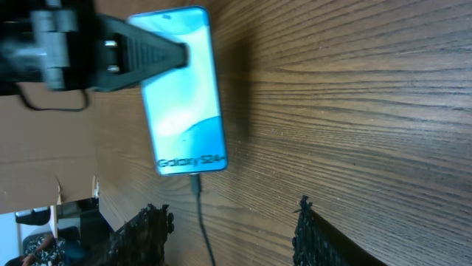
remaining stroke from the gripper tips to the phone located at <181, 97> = 153 millimetres
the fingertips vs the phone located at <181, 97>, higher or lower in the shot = lower
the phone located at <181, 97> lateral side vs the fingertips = left
